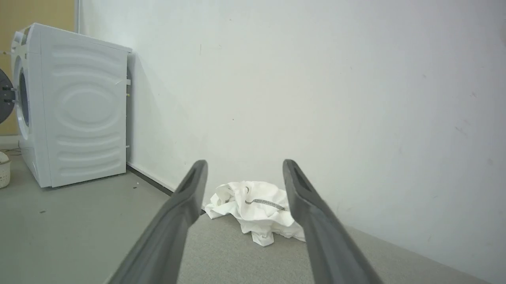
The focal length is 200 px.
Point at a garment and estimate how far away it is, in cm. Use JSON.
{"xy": [257, 207], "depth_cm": 43.0}
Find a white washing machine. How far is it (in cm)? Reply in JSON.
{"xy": [75, 106], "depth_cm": 106.9}
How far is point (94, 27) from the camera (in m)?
1.548
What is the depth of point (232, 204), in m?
0.449
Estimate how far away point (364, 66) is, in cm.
59.0
